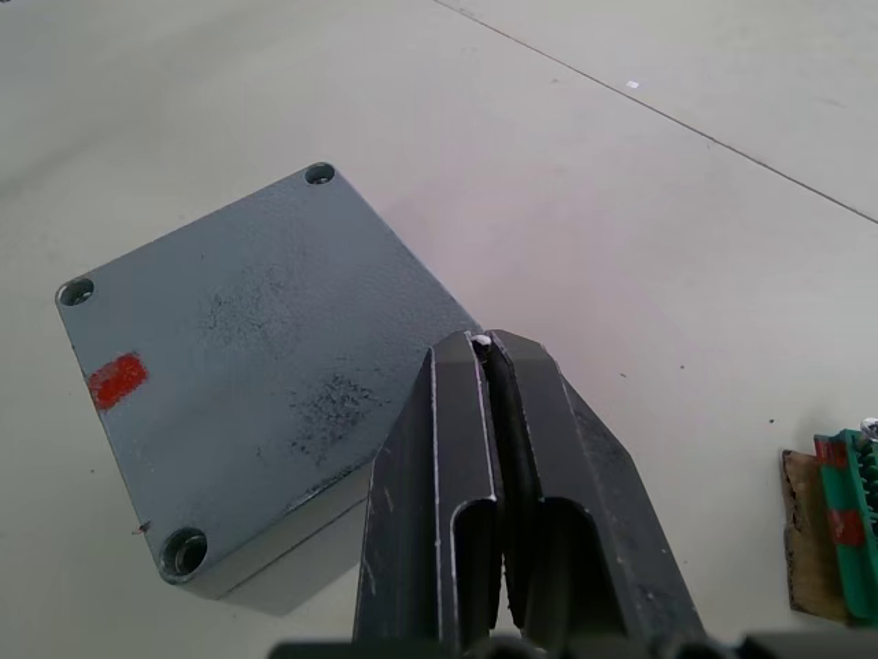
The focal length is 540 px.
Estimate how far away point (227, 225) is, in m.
0.130
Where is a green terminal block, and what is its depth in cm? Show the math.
Location: (848, 456)
Edge pixels: (846, 430), (846, 602)
Size in the image = 602 - 430 = 172 px
Physical size ~ 3.9 cm
Distance from the camera = focal length * physical size / size in the image = 540 * 3.9 / 172 = 12.2 cm
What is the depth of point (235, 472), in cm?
9.5
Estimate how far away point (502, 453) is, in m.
0.071
